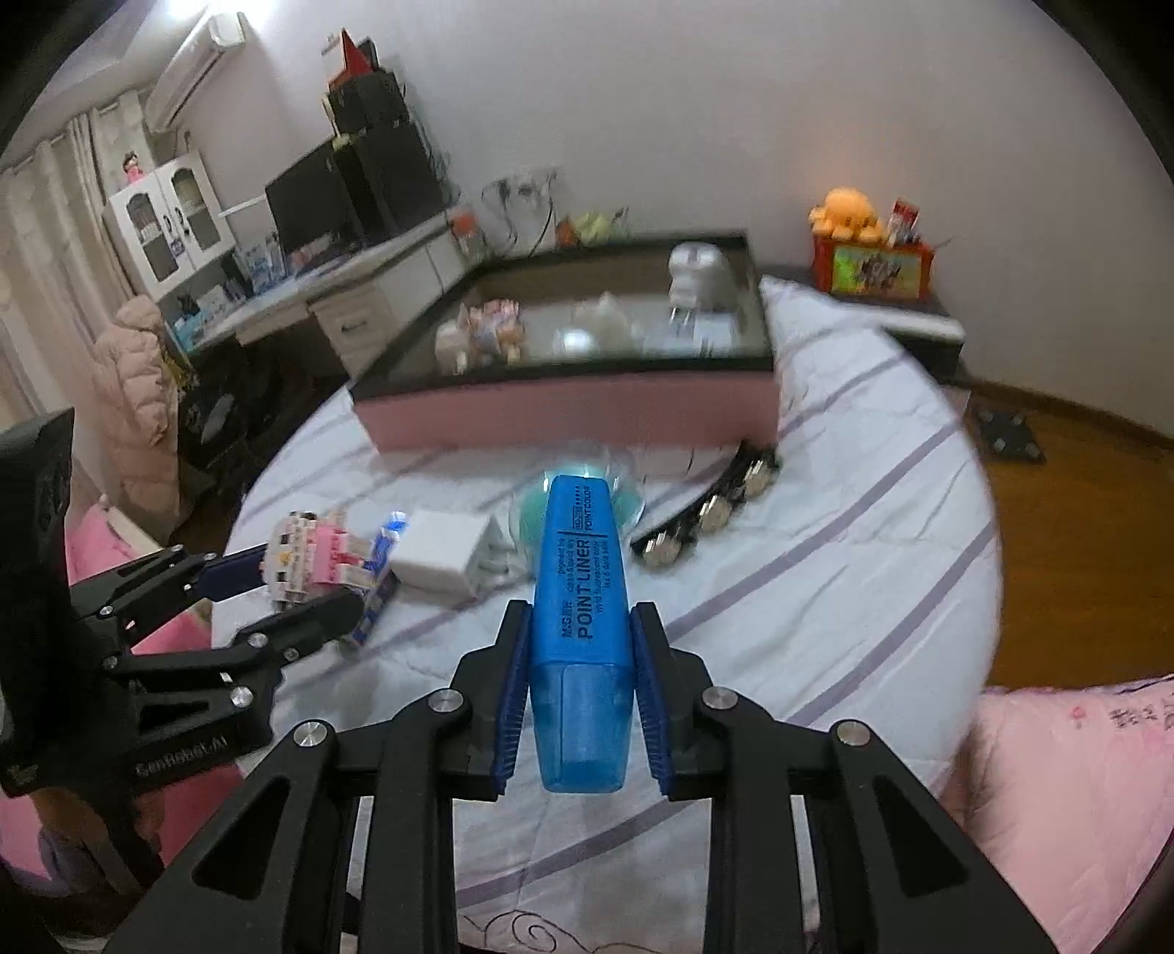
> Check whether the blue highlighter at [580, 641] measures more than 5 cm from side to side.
Nope
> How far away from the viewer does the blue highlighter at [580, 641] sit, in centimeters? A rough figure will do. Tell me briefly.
Looking through the camera, the blue highlighter at [580, 641] is about 10 cm away.
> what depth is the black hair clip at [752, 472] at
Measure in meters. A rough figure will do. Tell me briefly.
From the lens, the black hair clip at [752, 472] is about 0.21 m away.
